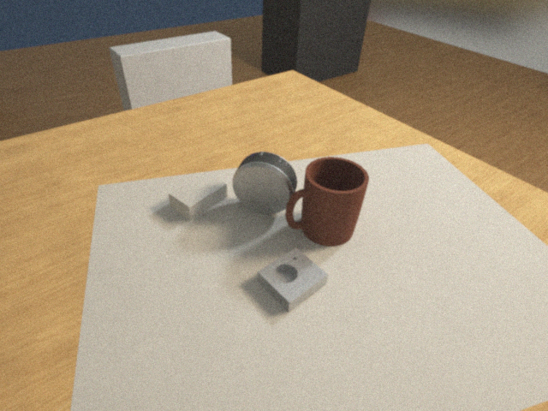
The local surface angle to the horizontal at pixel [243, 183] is 90 degrees.
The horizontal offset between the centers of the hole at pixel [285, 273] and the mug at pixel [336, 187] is 4.5 inches.
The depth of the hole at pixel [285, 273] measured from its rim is 0.4 inches.
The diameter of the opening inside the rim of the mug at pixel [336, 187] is 2.6 inches.
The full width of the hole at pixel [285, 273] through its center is 1.1 inches.
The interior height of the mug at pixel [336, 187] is 3.4 inches.
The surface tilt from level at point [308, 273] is 0 degrees.
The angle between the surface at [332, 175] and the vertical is 1 degree.
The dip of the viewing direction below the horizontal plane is 40 degrees.
